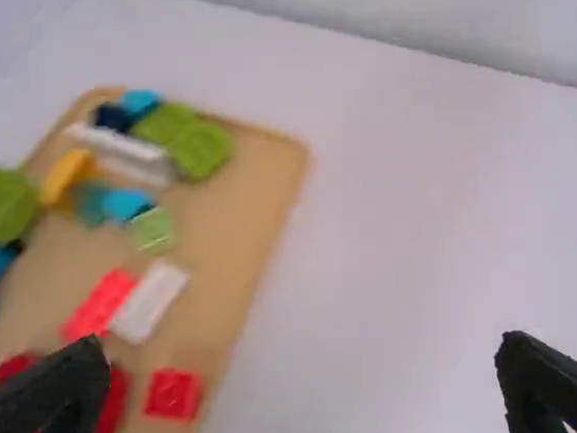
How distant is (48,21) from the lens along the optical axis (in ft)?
1.706

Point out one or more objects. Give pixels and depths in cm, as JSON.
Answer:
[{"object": "tray", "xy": [233, 257], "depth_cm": 36.1}]

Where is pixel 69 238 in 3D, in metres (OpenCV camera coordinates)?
(-0.199, 0.020, 0.374)

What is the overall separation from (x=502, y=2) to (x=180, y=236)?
1.376 ft

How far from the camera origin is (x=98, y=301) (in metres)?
0.333

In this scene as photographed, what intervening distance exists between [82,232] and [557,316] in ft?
1.390

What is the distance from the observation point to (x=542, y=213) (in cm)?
37.7

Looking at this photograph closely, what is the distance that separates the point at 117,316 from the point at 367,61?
0.384 metres

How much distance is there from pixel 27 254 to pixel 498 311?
0.415 meters

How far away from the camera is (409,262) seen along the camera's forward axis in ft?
1.173

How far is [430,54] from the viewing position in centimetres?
48.3

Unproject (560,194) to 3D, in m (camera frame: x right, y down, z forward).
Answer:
(0.269, -0.022, 0.386)

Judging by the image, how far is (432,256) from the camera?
36.0 centimetres

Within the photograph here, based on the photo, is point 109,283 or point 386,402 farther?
point 109,283

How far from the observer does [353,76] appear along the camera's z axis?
0.468 meters

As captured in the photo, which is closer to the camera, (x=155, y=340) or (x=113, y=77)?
(x=155, y=340)

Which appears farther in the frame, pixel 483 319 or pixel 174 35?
pixel 174 35

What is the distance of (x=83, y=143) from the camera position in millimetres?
396
